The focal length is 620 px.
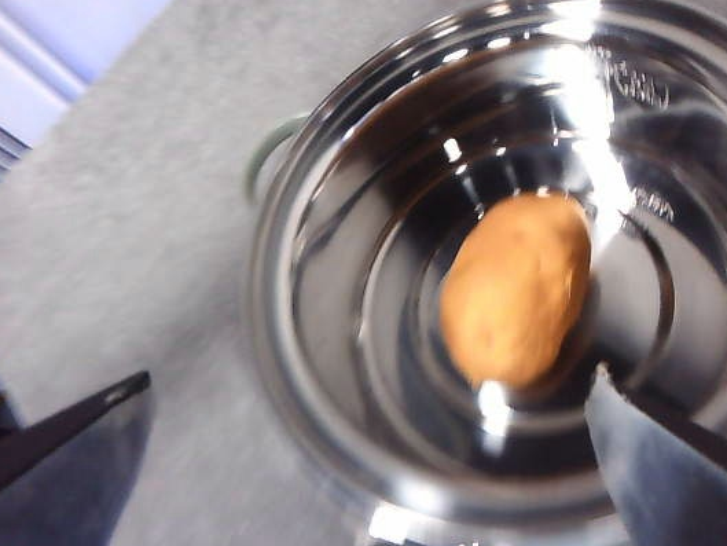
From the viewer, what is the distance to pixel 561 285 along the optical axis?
0.268 meters

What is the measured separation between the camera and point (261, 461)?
0.402 m

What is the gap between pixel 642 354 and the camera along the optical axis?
0.975ft

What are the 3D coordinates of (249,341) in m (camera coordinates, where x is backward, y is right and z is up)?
(-0.278, -0.051, -0.031)

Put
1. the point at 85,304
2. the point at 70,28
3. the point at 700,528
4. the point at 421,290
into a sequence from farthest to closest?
the point at 70,28, the point at 85,304, the point at 421,290, the point at 700,528

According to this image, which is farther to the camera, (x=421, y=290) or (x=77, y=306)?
(x=77, y=306)

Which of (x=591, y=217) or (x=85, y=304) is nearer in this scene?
(x=591, y=217)

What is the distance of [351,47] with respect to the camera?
531mm

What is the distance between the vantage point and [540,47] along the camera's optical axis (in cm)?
29.1

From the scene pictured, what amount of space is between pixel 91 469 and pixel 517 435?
9.55 inches

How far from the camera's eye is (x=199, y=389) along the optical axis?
1.463ft

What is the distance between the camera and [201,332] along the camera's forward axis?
468mm

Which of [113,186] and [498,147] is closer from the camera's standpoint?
[498,147]

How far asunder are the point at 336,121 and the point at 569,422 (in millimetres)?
189

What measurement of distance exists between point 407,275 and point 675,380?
14.4 cm

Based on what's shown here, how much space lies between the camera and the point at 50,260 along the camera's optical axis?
57.4cm

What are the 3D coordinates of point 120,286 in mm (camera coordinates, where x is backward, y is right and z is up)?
(-522, -203, -11)

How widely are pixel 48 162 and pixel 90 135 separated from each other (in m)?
0.053

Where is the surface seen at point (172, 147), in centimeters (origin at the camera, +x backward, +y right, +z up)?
(-57.1, -17.5, 11.5)

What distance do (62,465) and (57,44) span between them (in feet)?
4.484

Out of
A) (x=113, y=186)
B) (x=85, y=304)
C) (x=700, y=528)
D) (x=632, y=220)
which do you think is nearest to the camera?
(x=700, y=528)

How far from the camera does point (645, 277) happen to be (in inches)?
12.22

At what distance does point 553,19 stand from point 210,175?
33.5 centimetres
